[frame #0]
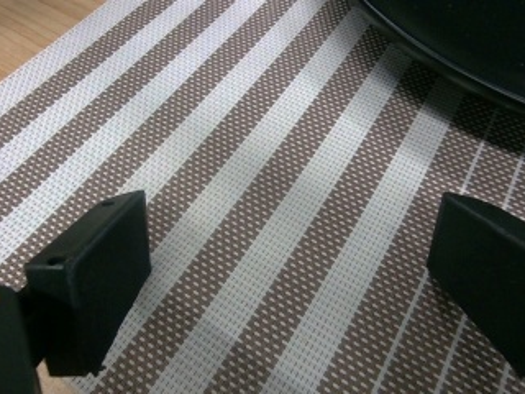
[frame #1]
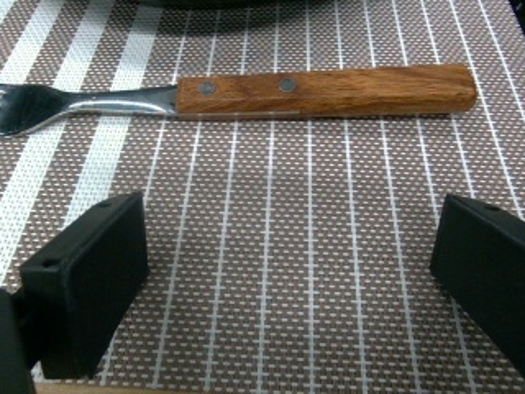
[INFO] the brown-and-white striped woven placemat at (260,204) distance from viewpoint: 11 centimeters
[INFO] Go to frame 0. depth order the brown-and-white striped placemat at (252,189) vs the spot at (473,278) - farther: The brown-and-white striped placemat at (252,189)
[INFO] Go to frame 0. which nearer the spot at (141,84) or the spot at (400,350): The spot at (400,350)
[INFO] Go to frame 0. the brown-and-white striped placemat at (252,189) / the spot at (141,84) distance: 6 centimeters
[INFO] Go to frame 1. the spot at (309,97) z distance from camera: 12 centimeters
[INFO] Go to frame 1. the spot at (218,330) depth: 9 centimeters
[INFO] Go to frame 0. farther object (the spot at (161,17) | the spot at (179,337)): The spot at (161,17)
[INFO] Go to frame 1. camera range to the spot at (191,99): 12 centimeters
